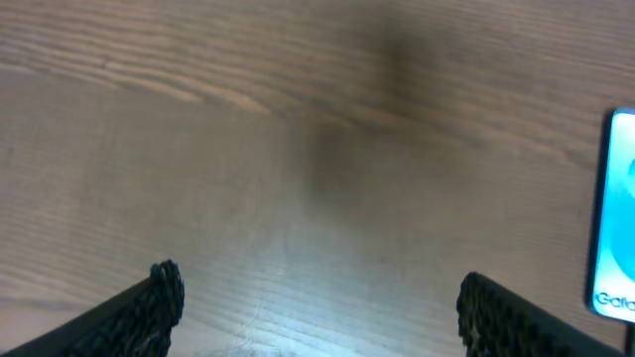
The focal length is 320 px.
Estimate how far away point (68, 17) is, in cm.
29.5
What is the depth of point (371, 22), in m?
0.28
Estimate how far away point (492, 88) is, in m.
0.26
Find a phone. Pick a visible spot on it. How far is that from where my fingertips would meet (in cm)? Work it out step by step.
Where the fingertips would meet: at (316, 293), depth ≈ 9.5 cm
Phone: at (611, 247), depth ≈ 23.4 cm
Ahead = object depth - fingertip depth = 23.4 - 9.5 = 13.9 cm
Right of the fingertips ≈ 21.5 cm
Down from the fingertips ≈ 1.6 cm
Straight-line distance = sqrt(ahead^2 + right^2 + down^2) = sqrt(13.9^2 + 21.5^2 + 1.6^2) = 25.7 cm
